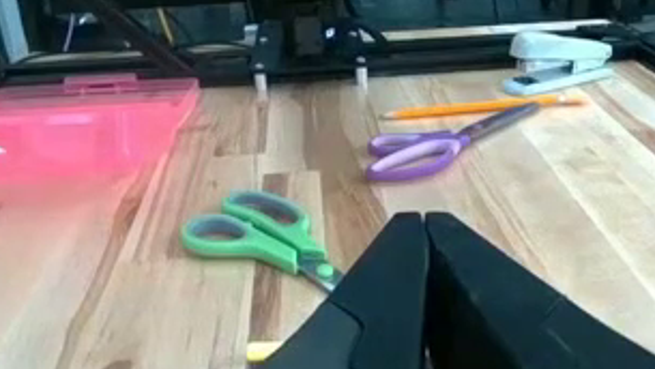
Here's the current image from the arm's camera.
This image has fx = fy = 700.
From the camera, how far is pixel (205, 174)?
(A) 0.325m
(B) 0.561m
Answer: B
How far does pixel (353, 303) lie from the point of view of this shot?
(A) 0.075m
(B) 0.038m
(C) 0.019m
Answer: A
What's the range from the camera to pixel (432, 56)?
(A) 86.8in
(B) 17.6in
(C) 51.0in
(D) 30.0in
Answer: D
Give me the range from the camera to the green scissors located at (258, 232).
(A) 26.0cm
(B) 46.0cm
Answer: B
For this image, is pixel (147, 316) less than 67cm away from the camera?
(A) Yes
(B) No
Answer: A
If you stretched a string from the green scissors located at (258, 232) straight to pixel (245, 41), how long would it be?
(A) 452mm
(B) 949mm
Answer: A
